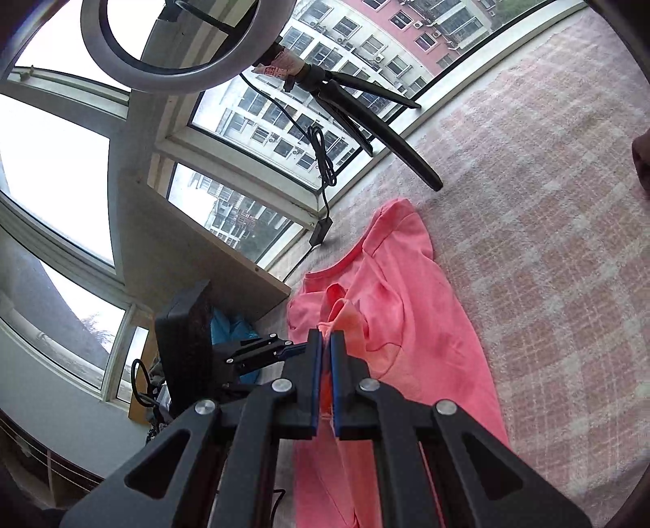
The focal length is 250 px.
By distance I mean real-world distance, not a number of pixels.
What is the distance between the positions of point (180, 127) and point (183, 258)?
0.254 metres

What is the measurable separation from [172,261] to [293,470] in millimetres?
451

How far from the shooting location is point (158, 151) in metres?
0.333

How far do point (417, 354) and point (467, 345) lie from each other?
0.037m

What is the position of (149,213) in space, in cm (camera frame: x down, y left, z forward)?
(-11.1, 32.9, 37.6)

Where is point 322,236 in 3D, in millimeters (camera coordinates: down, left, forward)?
(-57, 5, 394)

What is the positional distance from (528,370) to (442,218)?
15.6 centimetres

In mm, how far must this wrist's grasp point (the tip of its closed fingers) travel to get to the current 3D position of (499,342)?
112

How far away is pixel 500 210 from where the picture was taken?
0.529 feet

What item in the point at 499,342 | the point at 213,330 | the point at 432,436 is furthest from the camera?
the point at 213,330

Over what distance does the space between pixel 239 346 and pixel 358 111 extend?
10.41 inches

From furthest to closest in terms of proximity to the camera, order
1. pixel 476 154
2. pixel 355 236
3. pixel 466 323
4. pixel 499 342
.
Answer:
pixel 355 236
pixel 476 154
pixel 466 323
pixel 499 342

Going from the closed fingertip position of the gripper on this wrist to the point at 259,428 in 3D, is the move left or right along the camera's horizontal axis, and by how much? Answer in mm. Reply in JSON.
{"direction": "left", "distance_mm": 20}

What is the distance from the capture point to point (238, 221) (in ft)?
1.832

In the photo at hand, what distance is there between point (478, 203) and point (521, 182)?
0.045 m

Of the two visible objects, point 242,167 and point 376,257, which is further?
point 242,167

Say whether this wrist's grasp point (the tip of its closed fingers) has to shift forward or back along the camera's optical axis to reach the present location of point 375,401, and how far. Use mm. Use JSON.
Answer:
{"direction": "back", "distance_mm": 56}

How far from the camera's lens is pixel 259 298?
1.543ft

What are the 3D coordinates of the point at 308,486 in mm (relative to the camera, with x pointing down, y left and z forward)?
(220, 17, 188)

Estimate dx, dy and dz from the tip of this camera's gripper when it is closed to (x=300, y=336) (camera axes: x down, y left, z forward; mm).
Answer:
(48, 34, 193)

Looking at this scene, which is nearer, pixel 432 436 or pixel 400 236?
pixel 432 436

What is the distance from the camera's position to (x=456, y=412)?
0.064m

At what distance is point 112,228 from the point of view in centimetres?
45.7

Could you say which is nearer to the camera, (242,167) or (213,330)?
(242,167)

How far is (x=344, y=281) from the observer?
30.1 cm

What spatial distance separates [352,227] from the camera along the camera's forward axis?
0.353 m

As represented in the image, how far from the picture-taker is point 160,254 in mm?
453
